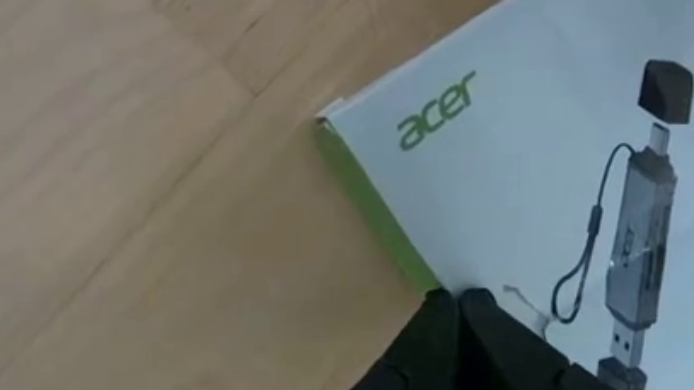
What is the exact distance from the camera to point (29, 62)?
3.23 inches

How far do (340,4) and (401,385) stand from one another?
60mm

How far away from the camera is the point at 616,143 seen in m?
0.106

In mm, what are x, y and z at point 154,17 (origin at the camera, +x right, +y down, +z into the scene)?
(-28, -26, 85)

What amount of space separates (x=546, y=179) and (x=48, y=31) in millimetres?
85

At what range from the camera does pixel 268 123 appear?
0.090 m

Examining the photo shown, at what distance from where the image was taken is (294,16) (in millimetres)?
89

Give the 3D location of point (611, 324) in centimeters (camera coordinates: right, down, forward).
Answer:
(5.4, 2.6, 10.8)

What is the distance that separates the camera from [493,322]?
85 mm

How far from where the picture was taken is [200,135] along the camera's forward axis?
8.7 cm

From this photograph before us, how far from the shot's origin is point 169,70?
8.6cm

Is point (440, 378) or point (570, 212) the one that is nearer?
point (440, 378)

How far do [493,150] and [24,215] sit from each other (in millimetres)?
76

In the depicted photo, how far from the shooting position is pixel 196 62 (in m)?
0.086

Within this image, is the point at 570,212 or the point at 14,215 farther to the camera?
the point at 570,212

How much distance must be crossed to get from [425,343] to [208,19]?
0.058 m

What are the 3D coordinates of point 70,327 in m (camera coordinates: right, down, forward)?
(-0.042, 0.020, 0.085)

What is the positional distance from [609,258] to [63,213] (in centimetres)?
9.8

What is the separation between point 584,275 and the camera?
0.106 metres

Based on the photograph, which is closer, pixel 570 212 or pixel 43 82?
pixel 43 82

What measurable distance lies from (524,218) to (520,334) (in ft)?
0.094
